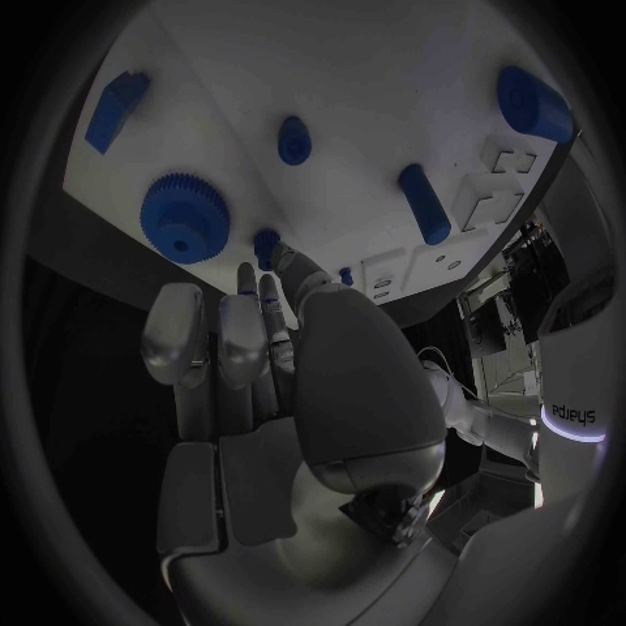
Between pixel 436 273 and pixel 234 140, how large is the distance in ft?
0.941

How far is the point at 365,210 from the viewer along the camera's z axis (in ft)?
0.356

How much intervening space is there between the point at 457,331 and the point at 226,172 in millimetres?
1665

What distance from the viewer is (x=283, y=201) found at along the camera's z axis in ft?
0.313

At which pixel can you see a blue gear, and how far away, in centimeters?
[183, 218], 8.0 centimeters

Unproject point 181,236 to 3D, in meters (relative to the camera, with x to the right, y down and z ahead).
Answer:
(-0.078, -0.037, 0.087)

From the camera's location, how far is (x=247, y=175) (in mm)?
87

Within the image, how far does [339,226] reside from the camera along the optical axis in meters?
0.120

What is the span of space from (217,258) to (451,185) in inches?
8.28

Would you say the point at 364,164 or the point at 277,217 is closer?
the point at 364,164

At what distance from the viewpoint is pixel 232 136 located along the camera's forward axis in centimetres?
6.7

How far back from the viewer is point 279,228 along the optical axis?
13.0 centimetres

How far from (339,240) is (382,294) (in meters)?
0.142

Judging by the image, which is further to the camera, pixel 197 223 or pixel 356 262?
pixel 356 262

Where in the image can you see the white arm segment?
(574, 412)

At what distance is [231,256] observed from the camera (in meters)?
0.146

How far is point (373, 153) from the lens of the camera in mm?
74

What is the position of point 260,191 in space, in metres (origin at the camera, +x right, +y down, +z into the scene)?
(-0.031, -0.061, 0.098)

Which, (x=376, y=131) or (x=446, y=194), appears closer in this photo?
(x=376, y=131)
